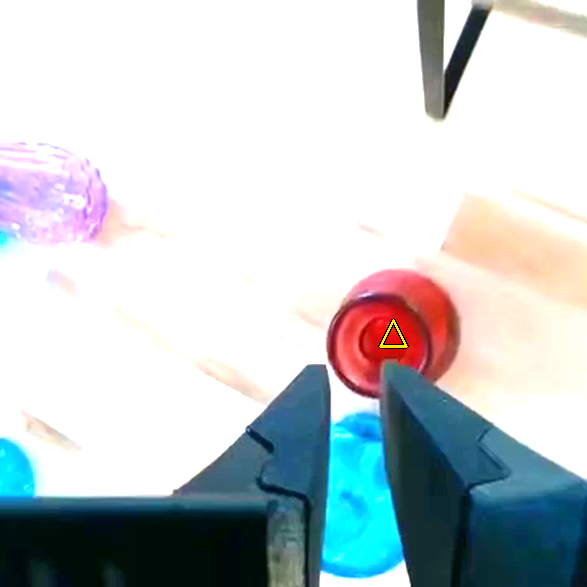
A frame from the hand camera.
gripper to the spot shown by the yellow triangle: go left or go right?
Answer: From what I can see, right.
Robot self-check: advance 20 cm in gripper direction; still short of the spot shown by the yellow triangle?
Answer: No
